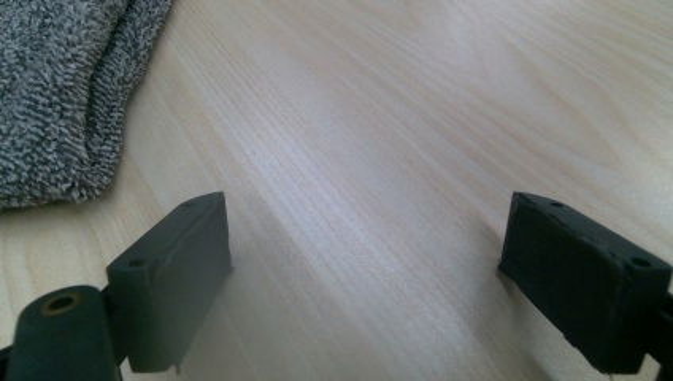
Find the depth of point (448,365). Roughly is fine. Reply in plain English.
Maybe 4 inches.

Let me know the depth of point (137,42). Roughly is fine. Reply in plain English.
Depth: 5 inches.

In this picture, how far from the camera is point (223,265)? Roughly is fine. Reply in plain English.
About 4 inches from the camera.

